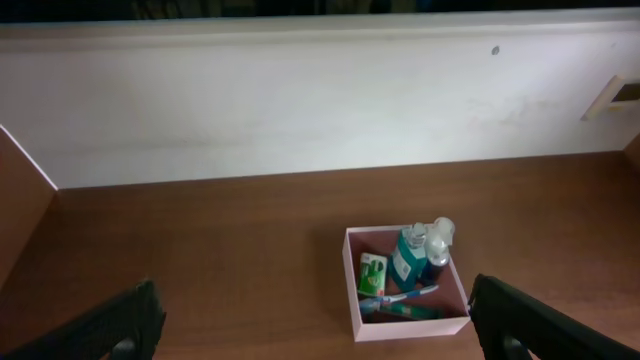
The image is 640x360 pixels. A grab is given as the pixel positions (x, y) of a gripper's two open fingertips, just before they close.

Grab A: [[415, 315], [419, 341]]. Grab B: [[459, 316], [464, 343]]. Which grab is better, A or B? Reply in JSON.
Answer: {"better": "A", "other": "off_balance"}

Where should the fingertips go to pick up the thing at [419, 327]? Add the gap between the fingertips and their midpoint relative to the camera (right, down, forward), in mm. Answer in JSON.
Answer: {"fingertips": [[407, 316], [408, 340]], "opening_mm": 39, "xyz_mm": [146, 250, 548]}

